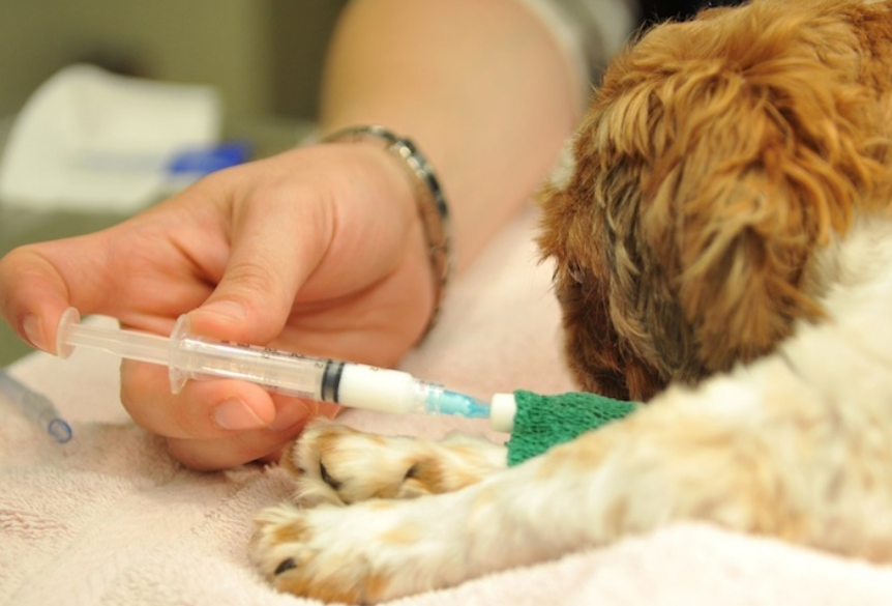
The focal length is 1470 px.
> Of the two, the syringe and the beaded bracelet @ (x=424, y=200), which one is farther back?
The beaded bracelet.
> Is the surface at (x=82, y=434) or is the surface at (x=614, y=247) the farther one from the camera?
The surface at (x=82, y=434).
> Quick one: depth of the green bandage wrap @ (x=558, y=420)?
34.3 centimeters.
